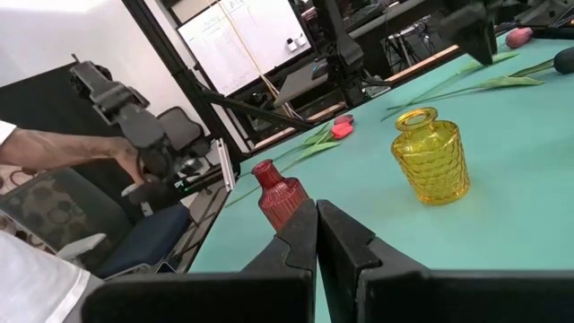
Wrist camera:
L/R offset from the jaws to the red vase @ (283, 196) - 21 millimeters to the left.
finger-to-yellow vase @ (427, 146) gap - 227 millimeters.
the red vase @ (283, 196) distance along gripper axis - 206 millimeters.
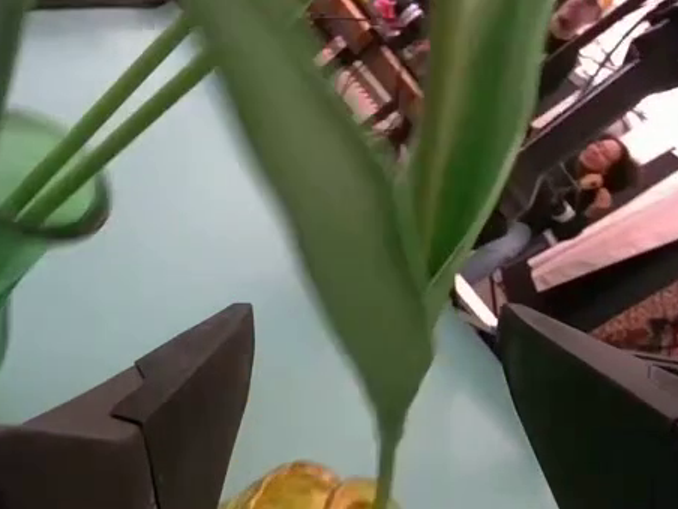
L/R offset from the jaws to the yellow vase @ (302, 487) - 23 millimeters to the left.
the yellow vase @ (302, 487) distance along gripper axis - 40 millimeters.
